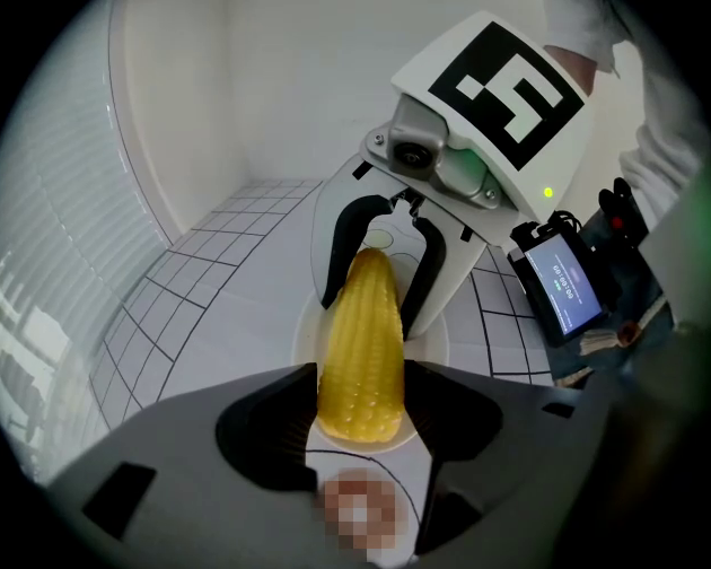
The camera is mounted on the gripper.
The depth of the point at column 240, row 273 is 7.4 inches.
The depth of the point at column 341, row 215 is 4.0 inches.
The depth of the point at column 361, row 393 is 2.9 inches.
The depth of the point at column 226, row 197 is 13.6 inches.
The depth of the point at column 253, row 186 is 15.3 inches.
